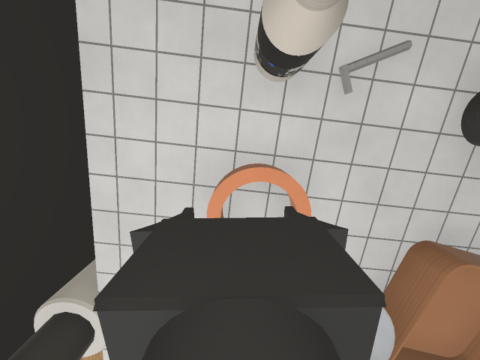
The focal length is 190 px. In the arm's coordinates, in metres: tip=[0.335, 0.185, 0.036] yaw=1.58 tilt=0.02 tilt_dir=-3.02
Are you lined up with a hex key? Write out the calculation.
Hex key: pixel (368, 61)
Spot straight below the gripper: (238, 193)
Offset right in the picture ≈ 0.117 m
Offset up in the picture ≈ 0.125 m
Picture right, in the arm's axes = (cos(yaw), sin(yaw)) = (cos(1.58), sin(1.58)) = (-0.009, 1.000)
Picture up, in the arm's axes = (-sin(yaw), cos(yaw)) = (-1.000, -0.009)
Move = offset right × picture right + offset up × picture up = 0.117 × (-0.009, 1.000) + 0.125 × (-1.000, -0.009) = (-0.126, 0.116) m
New position = tip + move = (0.335, 0.185) + (-0.126, 0.116) = (0.209, 0.301) m
Length of the move = √((-0.126)² + 0.116²) = 0.171 m
Lined up (within 0.02 m)? 0.171 ≥ 0.02, so no
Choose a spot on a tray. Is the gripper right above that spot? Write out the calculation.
Tray: pixel (448, 311)
Spot straight below the gripper: (238, 193)
Offset right in the picture ≈ 0.266 m
Offset up in the picture ≈ -0.160 m
Picture right, in the arm's axes = (cos(yaw), sin(yaw)) = (cos(1.58), sin(1.58)) = (-0.009, 1.000)
Picture up, in the arm's axes = (-sin(yaw), cos(yaw)) = (-1.000, -0.009)
Move = offset right × picture right + offset up × picture up = 0.266 × (-0.009, 1.000) + (-0.160) × (-1.000, -0.009) = (0.158, 0.267) m
New position = tip + move = (0.335, 0.185) + (0.158, 0.267) = (0.493, 0.452) m
Length of the move = √(0.158² + 0.267²) = 0.310 m
Lined up (within 0.02 m)? 0.310 ≥ 0.02, so no
